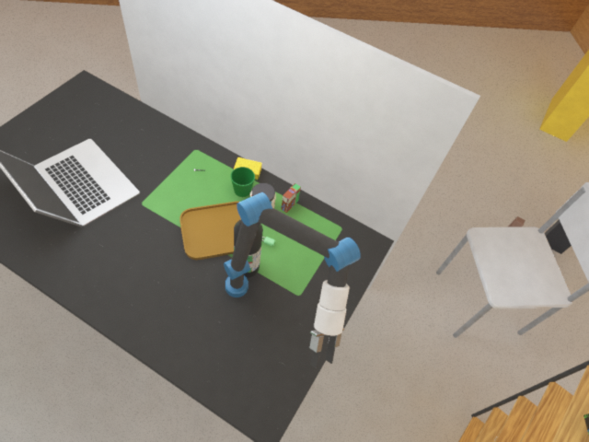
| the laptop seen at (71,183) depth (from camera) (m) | 1.66 |
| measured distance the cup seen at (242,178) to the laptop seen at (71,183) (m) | 0.62 |
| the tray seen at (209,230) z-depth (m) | 1.62 |
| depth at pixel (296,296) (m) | 1.52 |
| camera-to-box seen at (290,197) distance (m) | 1.64 |
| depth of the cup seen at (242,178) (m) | 1.73 |
